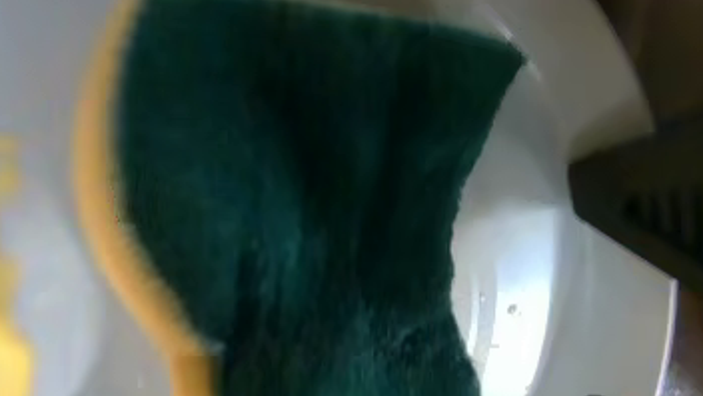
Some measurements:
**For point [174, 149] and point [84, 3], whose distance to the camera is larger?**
point [84, 3]

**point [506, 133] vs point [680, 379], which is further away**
point [680, 379]

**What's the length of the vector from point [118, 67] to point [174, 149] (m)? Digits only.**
0.013

